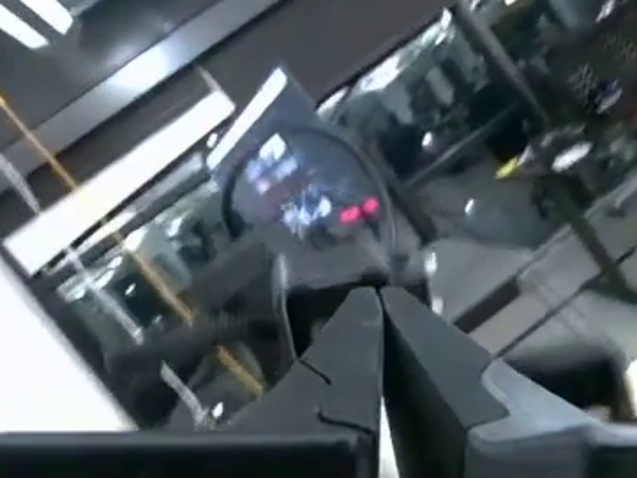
Operator: how far pixel (309, 67) from pixel (616, 67)
(A) 6.36 meters
(B) 11.89 meters
(C) 3.40 meters
(D) 1.82 meters
Robot: D
Operator: Now determine: pixel (600, 39) or pixel (309, 67), which is farther from the camera?
(A) pixel (309, 67)
(B) pixel (600, 39)
Robot: A
Operator: Work out which of pixel (489, 138) and pixel (348, 323) is closer to the camera.
(A) pixel (348, 323)
(B) pixel (489, 138)
Robot: A
Operator: Tell me the distance between the camera and pixel (616, 67).
(A) 2.09 meters
(B) 1.25 meters
Robot: A
Operator: Which one is farther, camera-wise: pixel (101, 230) or pixel (519, 404)?
(A) pixel (101, 230)
(B) pixel (519, 404)
Robot: A
Operator: Roughly how far is pixel (600, 39) from pixel (348, 323) in the actual scene?
(A) 4.73 meters
(B) 2.39 meters
Robot: B
